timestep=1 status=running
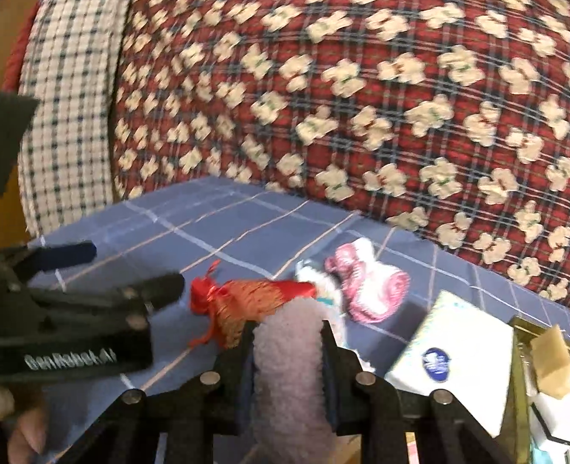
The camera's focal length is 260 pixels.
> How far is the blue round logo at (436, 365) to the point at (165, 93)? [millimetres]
849 millimeters
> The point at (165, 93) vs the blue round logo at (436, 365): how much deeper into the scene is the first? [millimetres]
511 millimeters
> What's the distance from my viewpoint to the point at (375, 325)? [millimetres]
235 millimeters
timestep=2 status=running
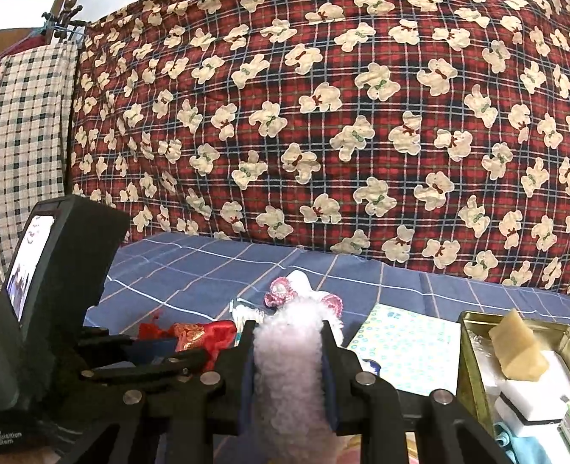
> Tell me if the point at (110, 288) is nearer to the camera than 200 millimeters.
No
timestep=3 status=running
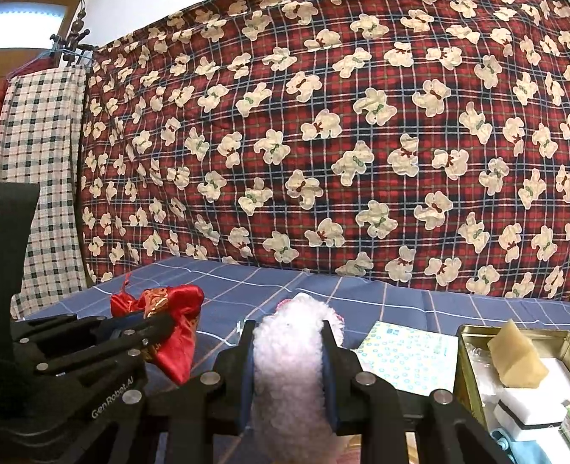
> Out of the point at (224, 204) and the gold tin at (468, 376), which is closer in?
The gold tin at (468, 376)
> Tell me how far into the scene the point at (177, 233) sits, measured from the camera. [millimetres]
662 millimeters
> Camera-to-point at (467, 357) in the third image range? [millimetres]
166 millimeters
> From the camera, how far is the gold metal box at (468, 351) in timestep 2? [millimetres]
158 millimeters
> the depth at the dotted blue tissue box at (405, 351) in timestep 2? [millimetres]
161 millimeters
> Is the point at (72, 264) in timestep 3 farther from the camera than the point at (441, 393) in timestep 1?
Yes
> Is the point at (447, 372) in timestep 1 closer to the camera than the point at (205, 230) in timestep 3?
Yes
